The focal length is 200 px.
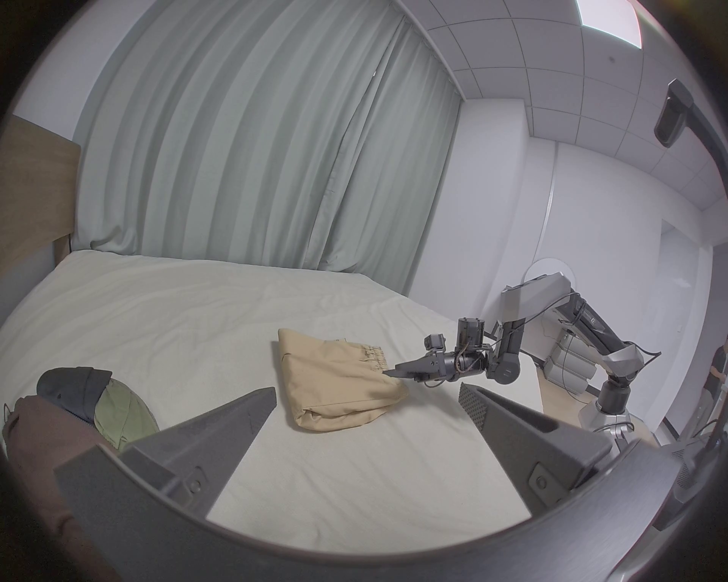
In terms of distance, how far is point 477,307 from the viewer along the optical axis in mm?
2051

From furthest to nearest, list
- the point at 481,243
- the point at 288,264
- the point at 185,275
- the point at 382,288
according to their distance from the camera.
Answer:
1. the point at 481,243
2. the point at 382,288
3. the point at 288,264
4. the point at 185,275

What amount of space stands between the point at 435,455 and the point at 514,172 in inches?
98.46

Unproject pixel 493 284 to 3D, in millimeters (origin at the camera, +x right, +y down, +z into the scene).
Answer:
(1583, -84, 2131)

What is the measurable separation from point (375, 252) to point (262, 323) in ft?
4.563

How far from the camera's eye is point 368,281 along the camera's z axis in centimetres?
154.1

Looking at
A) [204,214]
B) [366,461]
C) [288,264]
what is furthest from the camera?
[288,264]

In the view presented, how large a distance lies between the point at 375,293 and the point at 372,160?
100.0 centimetres

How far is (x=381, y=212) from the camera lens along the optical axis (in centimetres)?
162.5

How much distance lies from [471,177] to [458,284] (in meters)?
1.215

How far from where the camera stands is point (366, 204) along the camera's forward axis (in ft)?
4.799

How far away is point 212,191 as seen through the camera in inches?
30.35

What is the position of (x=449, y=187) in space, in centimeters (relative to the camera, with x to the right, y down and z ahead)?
(97.9, -118.0, 197.0)

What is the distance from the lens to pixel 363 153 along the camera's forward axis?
1.256m

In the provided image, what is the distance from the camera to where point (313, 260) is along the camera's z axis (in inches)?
53.76

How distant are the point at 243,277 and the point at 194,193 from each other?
0.499 meters

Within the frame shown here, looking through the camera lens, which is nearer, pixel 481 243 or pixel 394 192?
pixel 394 192

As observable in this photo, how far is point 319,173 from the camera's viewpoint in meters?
1.153

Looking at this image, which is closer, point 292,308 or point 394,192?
point 292,308

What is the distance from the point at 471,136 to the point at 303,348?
8.945ft

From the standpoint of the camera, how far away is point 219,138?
663 millimetres

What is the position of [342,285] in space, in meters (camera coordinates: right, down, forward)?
(-0.130, -0.040, 1.200)
